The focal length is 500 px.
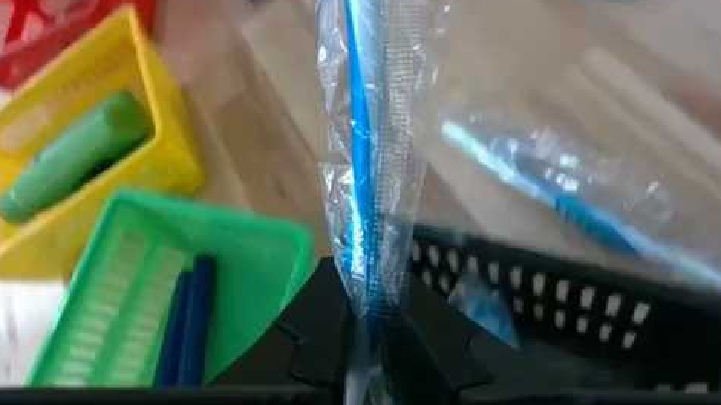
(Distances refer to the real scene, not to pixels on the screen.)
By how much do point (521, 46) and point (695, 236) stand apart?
0.412ft

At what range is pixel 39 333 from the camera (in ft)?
1.143

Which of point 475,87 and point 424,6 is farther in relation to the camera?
point 475,87

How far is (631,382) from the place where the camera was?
19.5cm

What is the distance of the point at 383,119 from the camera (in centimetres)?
10.2

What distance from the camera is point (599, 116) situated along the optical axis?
24.0 cm

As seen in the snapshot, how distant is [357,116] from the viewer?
0.339ft

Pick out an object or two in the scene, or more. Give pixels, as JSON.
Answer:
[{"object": "clear-wrapped blue stick", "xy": [360, 112]}, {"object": "black mesh basket", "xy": [591, 311]}]

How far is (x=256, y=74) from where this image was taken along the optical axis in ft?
1.209

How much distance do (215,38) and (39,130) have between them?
160 mm

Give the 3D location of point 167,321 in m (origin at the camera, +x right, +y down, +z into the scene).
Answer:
(-0.110, 0.068, 0.273)

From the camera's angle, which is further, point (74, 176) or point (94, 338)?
point (74, 176)

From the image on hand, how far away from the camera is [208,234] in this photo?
0.815 feet

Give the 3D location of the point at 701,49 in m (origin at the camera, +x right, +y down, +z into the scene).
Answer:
(0.151, -0.068, 0.234)

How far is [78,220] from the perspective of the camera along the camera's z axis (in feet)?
0.952

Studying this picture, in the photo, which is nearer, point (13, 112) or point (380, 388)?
point (380, 388)

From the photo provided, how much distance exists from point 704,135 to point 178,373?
0.269 m

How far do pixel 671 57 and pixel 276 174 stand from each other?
21.5 centimetres
